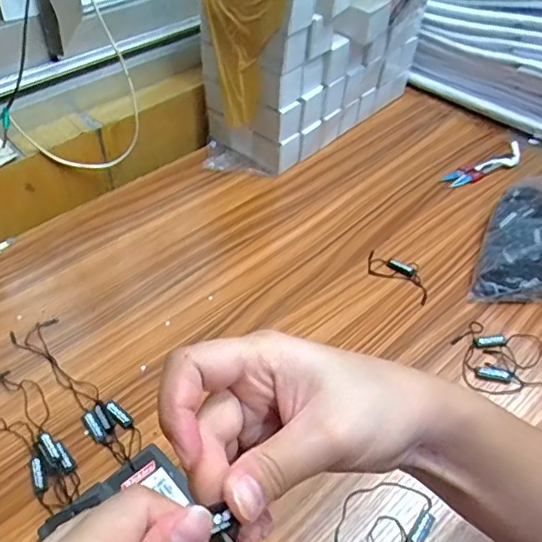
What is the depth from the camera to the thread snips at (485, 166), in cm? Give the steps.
Opposite edges: (442, 182), (519, 144)
True span parallel to the image plane ~ 10.5 cm
Apparent span = sqrt((519 - 442)**2 + (182 - 144)**2) = 86 px
Focal length ~ 540 px
Depth = focal length * true span / apparent span = 540 * 10.5 / 86 = 65.9 cm
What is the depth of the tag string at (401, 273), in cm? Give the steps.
Opposite edges: (368, 255), (427, 290)
True span parallel to the image plane ~ 6.9 cm
Apparent span = sqrt((427 - 368)**2 + (290 - 255)**2) = 69 px
Depth = focal length * true span / apparent span = 540 * 6.9 / 69 = 54.0 cm
